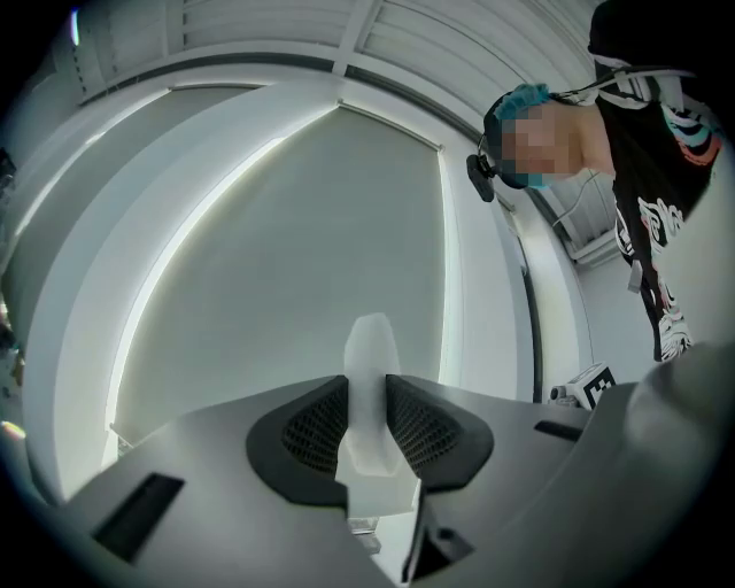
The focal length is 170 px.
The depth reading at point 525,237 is 111.4 cm.
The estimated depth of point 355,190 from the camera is 56.8 cm.
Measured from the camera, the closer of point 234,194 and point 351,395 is point 351,395.
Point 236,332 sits 31.6 cm from the camera.
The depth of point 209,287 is 31.7 cm.
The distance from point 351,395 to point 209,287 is 42.5 cm.
